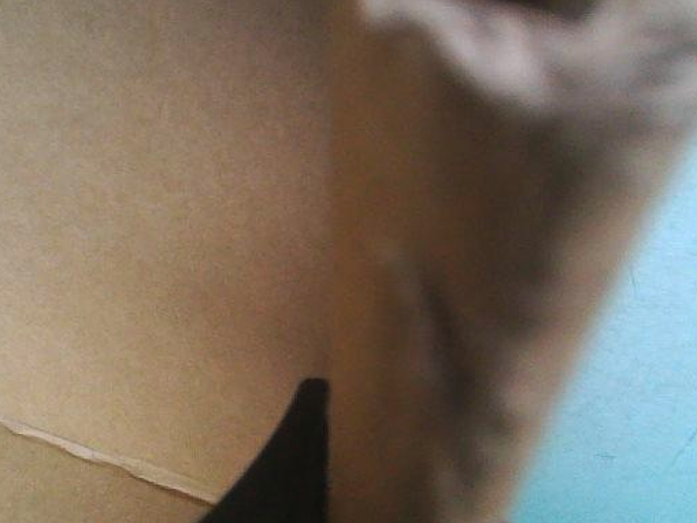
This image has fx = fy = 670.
What's the distance from my viewpoint to the spot at pixel (673, 266)?
(A) 9 cm (B) 15 cm (C) 24 cm
Answer: (C) 24 cm
I want to know how far the spot at pixel (7, 182) is from the camera.
(A) 26 cm (B) 15 cm (C) 8 cm
Answer: (A) 26 cm
How far does the spot at pixel (604, 407) lie from the point of view of this shot?
(A) 25 cm (B) 40 cm
Answer: (A) 25 cm
Could you check which is nearer to the camera, the spot at pixel (241, 516) or the spot at pixel (619, 410)?
(A) the spot at pixel (241, 516) (B) the spot at pixel (619, 410)
Answer: (A) the spot at pixel (241, 516)
How far away from the viewer does the spot at pixel (307, 403) sit?
(A) 20 cm (B) 11 cm (C) 6 cm
Answer: (B) 11 cm
What is the distance between the camera and the spot at pixel (689, 252)?
(A) 45 cm (B) 24 cm
Answer: (B) 24 cm
Tell me how far it is between the spot at pixel (241, 516) and the spot at pixel (673, 266).
(A) 10 cm (B) 21 cm
Answer: (B) 21 cm
